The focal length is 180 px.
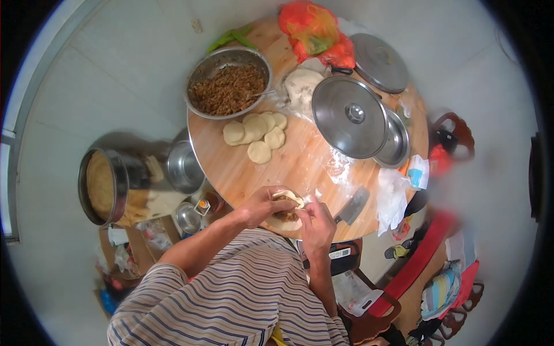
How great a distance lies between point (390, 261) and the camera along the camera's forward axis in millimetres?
1340

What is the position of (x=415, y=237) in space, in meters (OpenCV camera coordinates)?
(1.566, 0.661, 1.358)

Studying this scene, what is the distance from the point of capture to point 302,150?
713 mm

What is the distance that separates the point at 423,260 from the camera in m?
1.047

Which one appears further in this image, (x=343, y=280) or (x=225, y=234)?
(x=343, y=280)

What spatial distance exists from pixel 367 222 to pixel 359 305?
48.9 cm

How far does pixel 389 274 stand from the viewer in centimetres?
129.9

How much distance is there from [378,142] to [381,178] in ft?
0.528

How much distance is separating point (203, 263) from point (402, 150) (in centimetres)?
91.7

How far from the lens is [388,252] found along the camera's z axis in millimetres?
1372

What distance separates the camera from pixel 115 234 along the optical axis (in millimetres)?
1019

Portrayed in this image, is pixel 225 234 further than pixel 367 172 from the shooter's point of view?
No

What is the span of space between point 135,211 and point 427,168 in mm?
1468

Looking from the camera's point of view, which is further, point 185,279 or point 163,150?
point 163,150

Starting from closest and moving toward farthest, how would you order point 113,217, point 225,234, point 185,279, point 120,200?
point 185,279 → point 225,234 → point 113,217 → point 120,200

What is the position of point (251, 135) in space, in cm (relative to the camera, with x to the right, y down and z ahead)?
(-7.7, -16.6, 69.6)

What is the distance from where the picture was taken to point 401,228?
3.627ft

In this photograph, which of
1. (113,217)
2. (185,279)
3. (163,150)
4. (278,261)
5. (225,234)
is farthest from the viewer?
(163,150)

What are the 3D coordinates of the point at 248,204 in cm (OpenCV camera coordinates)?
(-4.6, 5.6, 35.9)

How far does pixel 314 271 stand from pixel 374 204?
21.43 inches

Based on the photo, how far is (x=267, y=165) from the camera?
72.1cm

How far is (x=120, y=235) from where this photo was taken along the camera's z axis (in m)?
1.025

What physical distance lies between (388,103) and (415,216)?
1202 mm
